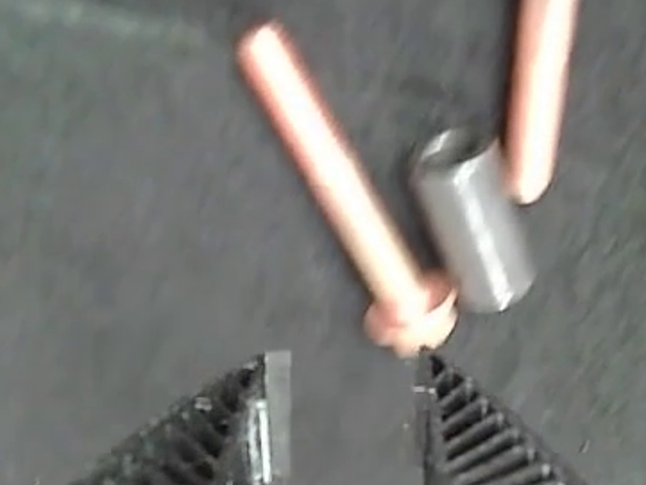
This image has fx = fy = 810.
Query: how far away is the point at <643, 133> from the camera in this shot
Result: 5.5 inches
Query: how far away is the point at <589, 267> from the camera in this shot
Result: 6.1 inches
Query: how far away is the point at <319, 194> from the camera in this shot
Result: 6.0 inches
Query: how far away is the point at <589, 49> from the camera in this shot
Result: 5.2 inches
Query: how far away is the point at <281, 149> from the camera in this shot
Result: 6.0 inches
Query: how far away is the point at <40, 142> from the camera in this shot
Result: 6.2 inches
